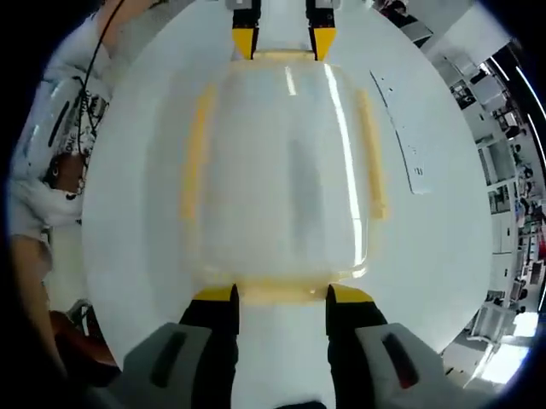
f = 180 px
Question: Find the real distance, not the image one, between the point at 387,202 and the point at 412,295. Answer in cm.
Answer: Somewhere around 16.8 cm.

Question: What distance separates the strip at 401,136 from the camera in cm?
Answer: Close to 25.5 cm.

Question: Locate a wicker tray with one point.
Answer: I can't spot any wicker tray.

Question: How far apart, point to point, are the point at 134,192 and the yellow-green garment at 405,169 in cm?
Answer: I'd need a view that shows the yellow-green garment, and this one doesn't.

